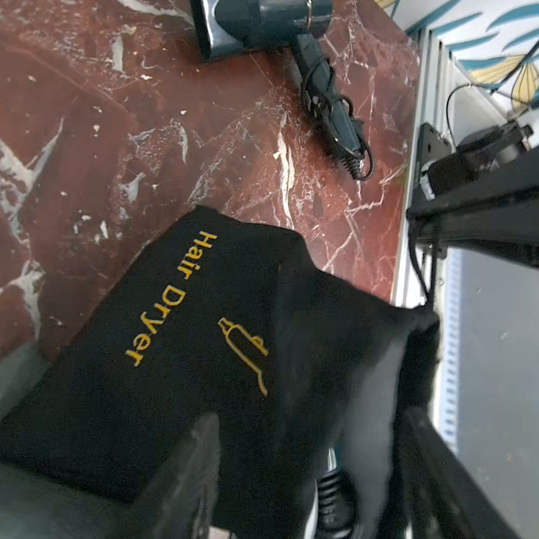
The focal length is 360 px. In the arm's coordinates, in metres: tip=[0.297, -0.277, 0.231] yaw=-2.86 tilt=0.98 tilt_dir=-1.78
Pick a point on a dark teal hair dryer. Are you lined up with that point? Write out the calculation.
Dark teal hair dryer: pixel (257, 17)
Where the gripper would land if it went straight down: (166, 391)
Gap right in the image ≈ 0.046 m
Gap up in the image ≈ 0.304 m
Image right, in the arm's axes = (cos(yaw), sin(yaw)) = (cos(-2.86), sin(-2.86)) = (-0.961, -0.278)
Image up, in the arm's axes = (-sin(yaw), cos(yaw)) = (0.278, -0.961)
Move = gap right · image right + gap up · image up = 0.046 · (-0.961, -0.278) + 0.304 · (0.278, -0.961) = (0.040, -0.305) m
Target = tip + move = (0.297, -0.277) + (0.040, -0.305) = (0.337, -0.582) m
Distance to move = √(0.040² + (-0.305)²) = 0.308 m
Lined up (within 0.02 m)? 0.308 ≥ 0.02, so no
